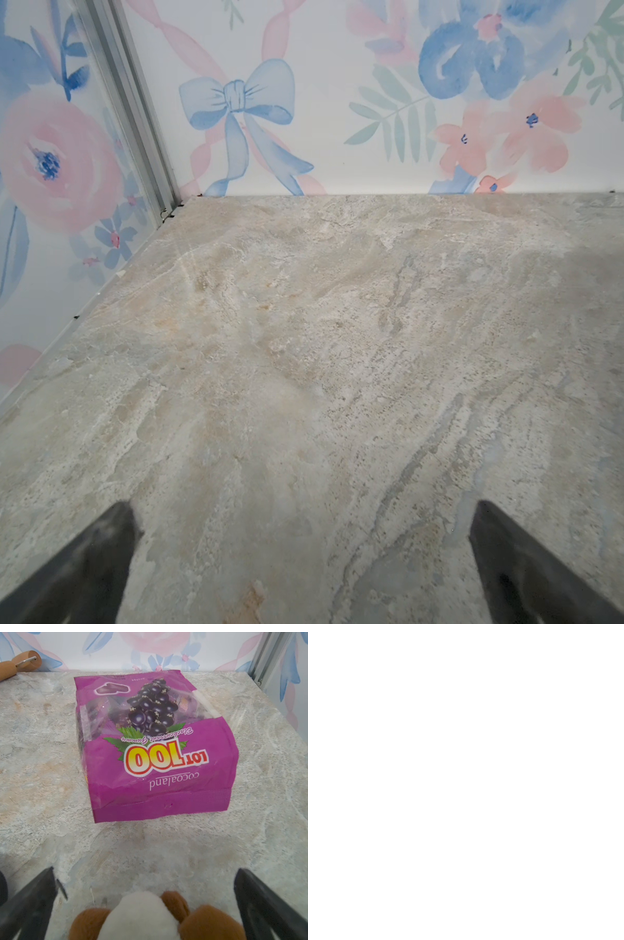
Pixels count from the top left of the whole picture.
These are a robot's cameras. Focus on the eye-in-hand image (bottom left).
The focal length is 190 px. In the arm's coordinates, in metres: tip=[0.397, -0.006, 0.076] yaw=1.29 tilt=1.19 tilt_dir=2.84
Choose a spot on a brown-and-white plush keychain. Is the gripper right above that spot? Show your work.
Brown-and-white plush keychain: at (148, 918)
Spot straight below the gripper: (147, 895)
Gap right in the image ≈ 0.000 m
Gap up in the image ≈ -0.012 m
Image right, in the arm's axes = (cos(yaw), sin(yaw)) = (cos(1.29), sin(1.29)) = (0.277, 0.961)
Image up, in the arm's axes = (-sin(yaw), cos(yaw)) = (-0.961, 0.277)
Move = gap right × image right + gap up × image up = 0.000 × (0.277, 0.961) + (-0.012) × (-0.961, 0.277) = (0.012, -0.003) m
Target = tip + move = (0.397, -0.006) + (0.012, -0.003) = (0.409, -0.009) m
Distance to move = √(0.012² + (-0.003)²) = 0.012 m
Lined up (within 0.02 m)? 0.012 < 0.02, so yes
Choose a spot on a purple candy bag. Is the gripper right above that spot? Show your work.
Purple candy bag: at (154, 744)
Spot straight below the gripper: (147, 895)
Gap right in the image ≈ 0.003 m
Gap up in the image ≈ 0.098 m
Image right, in the arm's axes = (cos(yaw), sin(yaw)) = (cos(1.29), sin(1.29)) = (0.277, 0.961)
Image up, in the arm's axes = (-sin(yaw), cos(yaw)) = (-0.961, 0.277)
Move = gap right × image right + gap up × image up = 0.003 × (0.277, 0.961) + 0.098 × (-0.961, 0.277) = (-0.093, 0.030) m
Target = tip + move = (0.397, -0.006) + (-0.093, 0.030) = (0.304, 0.024) m
Distance to move = √((-0.093)² + 0.030²) = 0.098 m
Lined up (within 0.02 m)? 0.098 ≥ 0.02, so no
